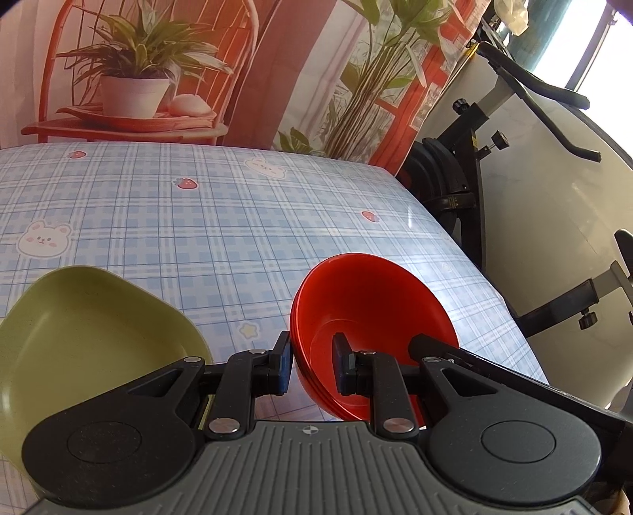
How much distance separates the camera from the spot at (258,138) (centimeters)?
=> 62 centimeters
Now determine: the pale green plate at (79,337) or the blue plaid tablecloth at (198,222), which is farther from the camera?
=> the blue plaid tablecloth
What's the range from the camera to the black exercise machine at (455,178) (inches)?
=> 30 inches
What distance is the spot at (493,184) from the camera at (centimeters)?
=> 91 centimeters
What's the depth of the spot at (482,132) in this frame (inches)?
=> 35 inches
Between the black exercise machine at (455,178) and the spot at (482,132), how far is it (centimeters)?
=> 35 centimeters
